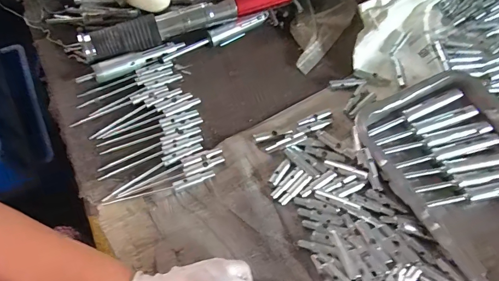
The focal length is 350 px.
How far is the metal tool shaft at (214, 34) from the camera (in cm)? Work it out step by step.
Endpoints: (160, 58), (267, 18)
Actual size: about 16.3 cm
Size in the image = sqrt((267 - 160)^2 + (58 - 18)^2) = 114 px
Depth = focal length * actual size / size in the image = 350 * 16.3 / 114 = 50.0 cm
